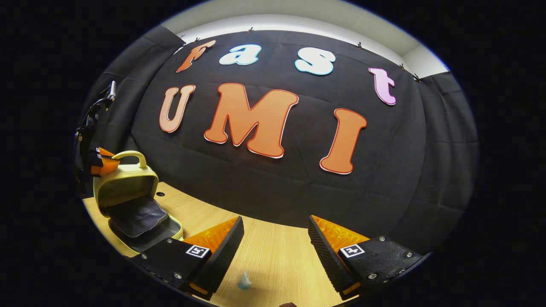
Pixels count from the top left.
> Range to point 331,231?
about 99 millimetres
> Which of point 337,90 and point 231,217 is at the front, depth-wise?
point 337,90
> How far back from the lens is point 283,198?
about 581 millimetres
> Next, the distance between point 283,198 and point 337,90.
about 598 millimetres
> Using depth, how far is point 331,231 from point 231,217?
about 628 millimetres
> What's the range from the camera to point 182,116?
about 575 millimetres
